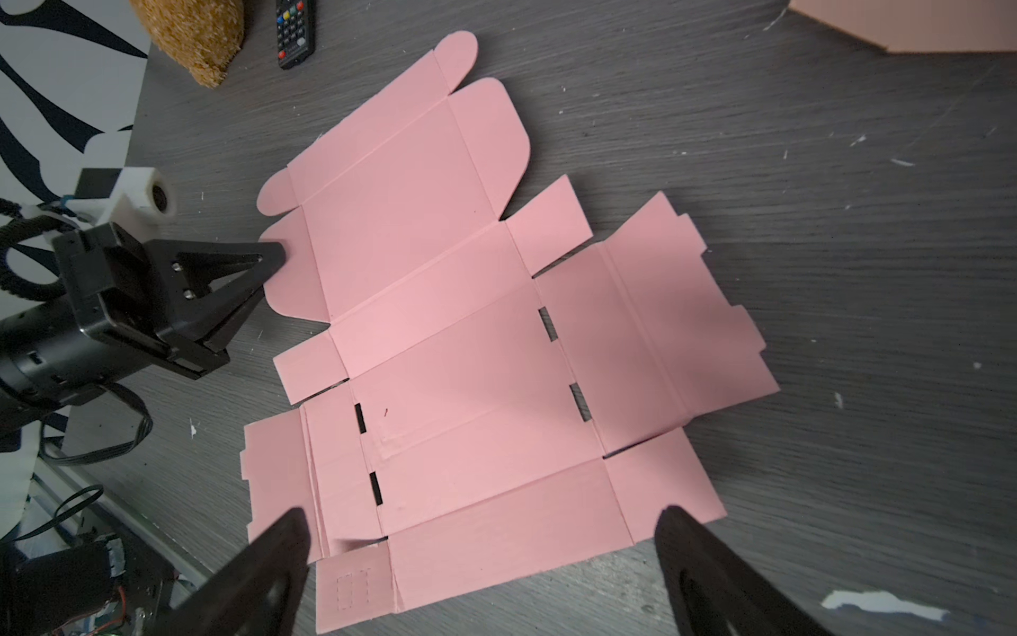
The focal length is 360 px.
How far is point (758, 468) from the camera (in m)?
0.157
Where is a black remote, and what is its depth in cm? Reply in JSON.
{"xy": [298, 38], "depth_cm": 34.7}
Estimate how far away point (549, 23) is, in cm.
23.6
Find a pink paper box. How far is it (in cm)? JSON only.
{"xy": [457, 484], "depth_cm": 21.5}
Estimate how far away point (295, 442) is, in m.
0.266
